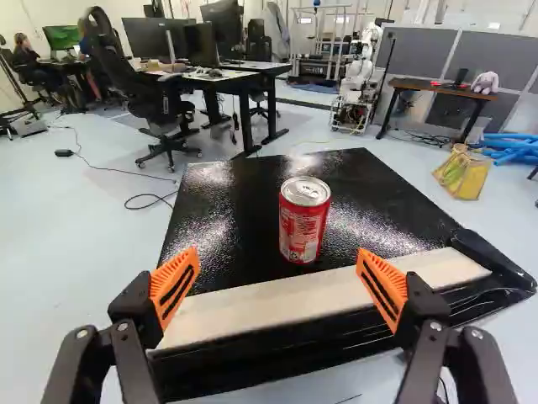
Sliding the smooth pale strip at [261, 301] over to the mini fridge at [245, 202] would move it in the image in this vertical direction: up.
The smooth pale strip at [261, 301] is the target; the vertical direction the red metal soda can at [302, 222] needs to travel in the image is down.
the red metal soda can at [302, 222] is the destination; in depth from the camera, the mini fridge at [245, 202] goes closer
the smooth pale strip at [261, 301] is the destination; in depth from the camera, the mini fridge at [245, 202] goes closer
